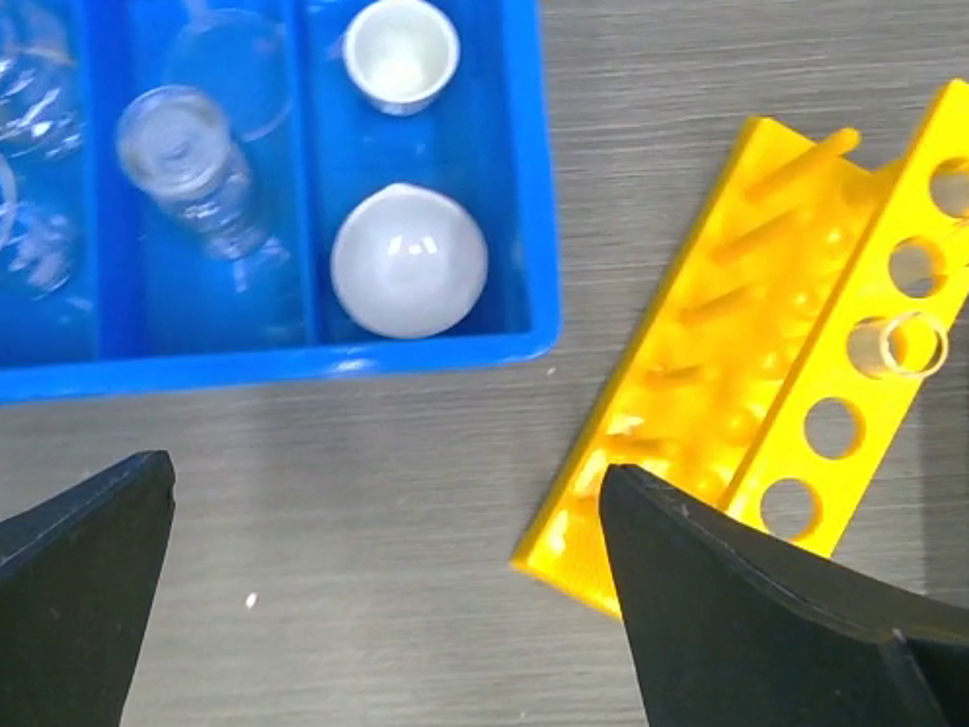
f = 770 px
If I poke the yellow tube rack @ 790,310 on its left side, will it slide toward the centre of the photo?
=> No
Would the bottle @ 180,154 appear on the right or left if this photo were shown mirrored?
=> Right
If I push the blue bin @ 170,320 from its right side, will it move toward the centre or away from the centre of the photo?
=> Away from the centre
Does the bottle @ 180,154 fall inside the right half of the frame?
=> No
